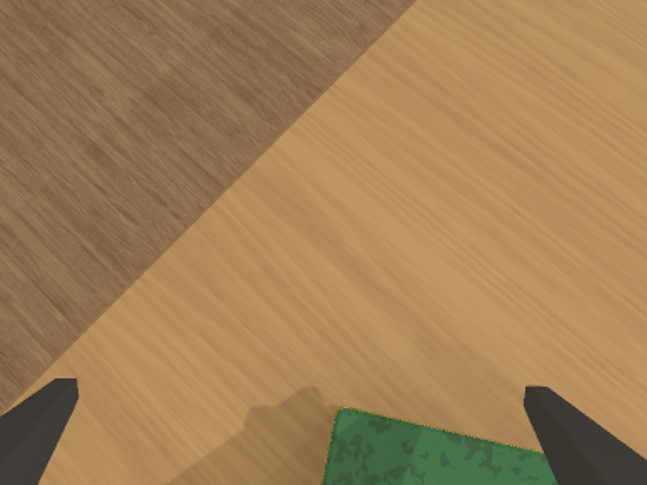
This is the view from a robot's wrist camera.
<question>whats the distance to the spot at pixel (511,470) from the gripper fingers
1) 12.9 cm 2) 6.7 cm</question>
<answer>2</answer>
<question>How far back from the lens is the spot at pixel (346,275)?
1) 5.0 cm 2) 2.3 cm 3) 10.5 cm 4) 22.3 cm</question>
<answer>4</answer>
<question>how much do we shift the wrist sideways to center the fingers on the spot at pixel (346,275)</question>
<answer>right 1.6 cm</answer>
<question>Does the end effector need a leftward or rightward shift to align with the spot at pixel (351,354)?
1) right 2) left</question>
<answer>1</answer>
